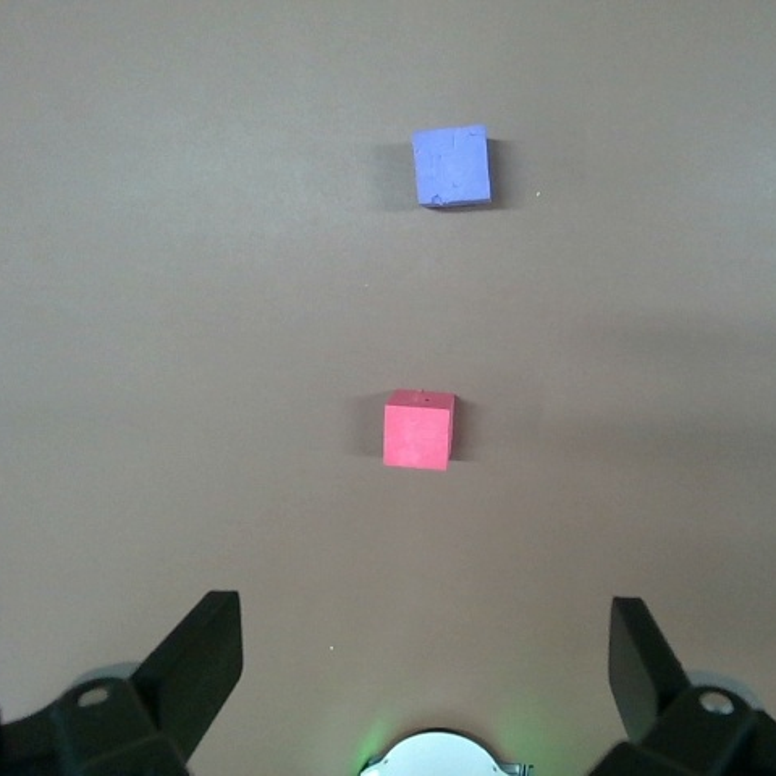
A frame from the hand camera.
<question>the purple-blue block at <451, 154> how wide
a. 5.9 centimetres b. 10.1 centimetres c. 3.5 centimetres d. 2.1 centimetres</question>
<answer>a. 5.9 centimetres</answer>
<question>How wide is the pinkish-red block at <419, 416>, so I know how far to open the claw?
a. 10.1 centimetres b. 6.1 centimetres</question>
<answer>b. 6.1 centimetres</answer>
